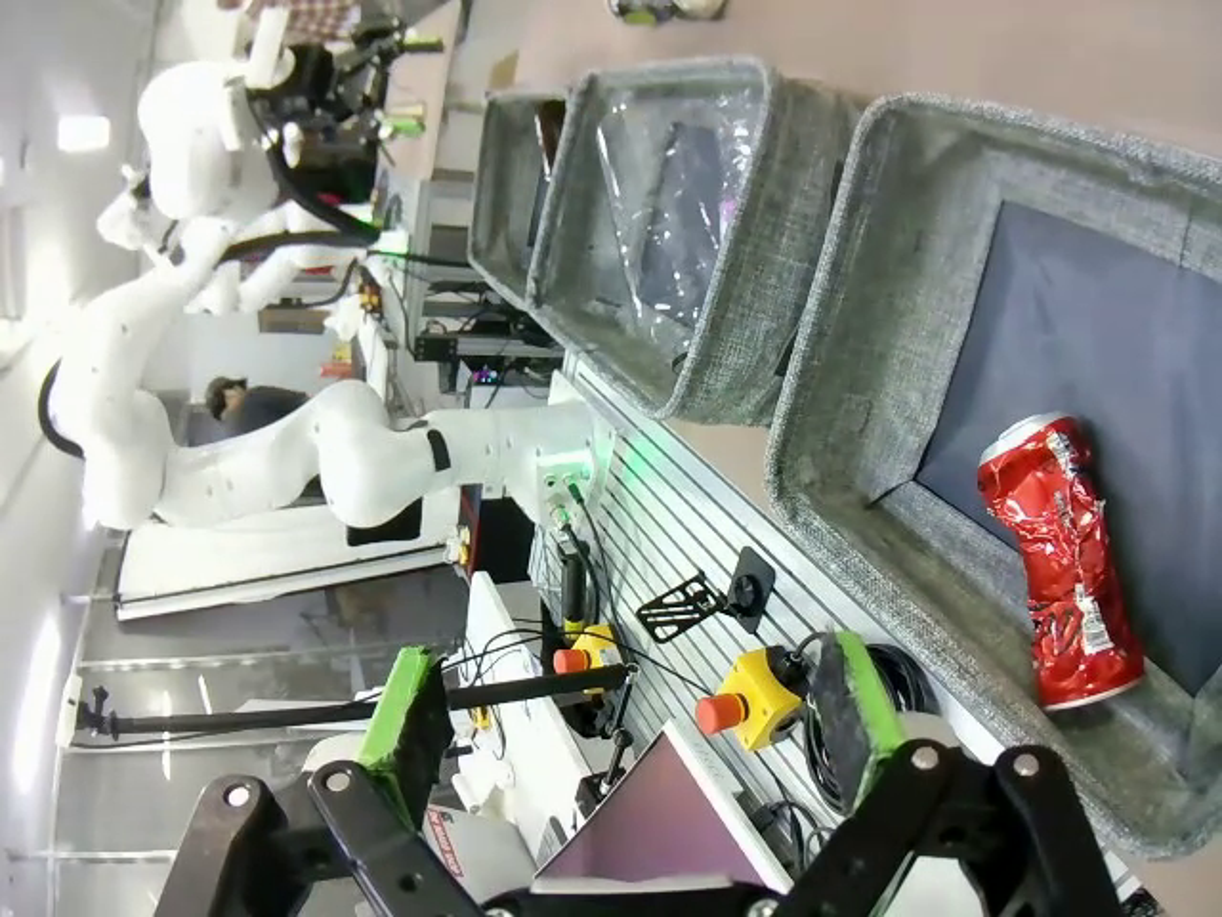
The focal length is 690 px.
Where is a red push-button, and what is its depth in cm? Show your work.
Position in the image: (716, 713)
Endpoints: (698, 720), (745, 704)
Span in pixels = √((745 - 698)² + (720 - 704)²) = 50 px
Actual span ≈ 4.8 cm
Depth = focal length · actual span / span in pixels = 690 · 4.8 / 50 = 66.2 cm
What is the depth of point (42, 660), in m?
2.520
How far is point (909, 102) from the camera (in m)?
0.253
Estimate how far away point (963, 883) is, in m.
0.400
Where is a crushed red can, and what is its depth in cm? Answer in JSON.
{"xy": [1062, 572], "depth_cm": 24.7}
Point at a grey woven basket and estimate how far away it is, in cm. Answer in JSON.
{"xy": [841, 344], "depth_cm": 34.1}
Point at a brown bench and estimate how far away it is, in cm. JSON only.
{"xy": [995, 48], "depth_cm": 28.7}
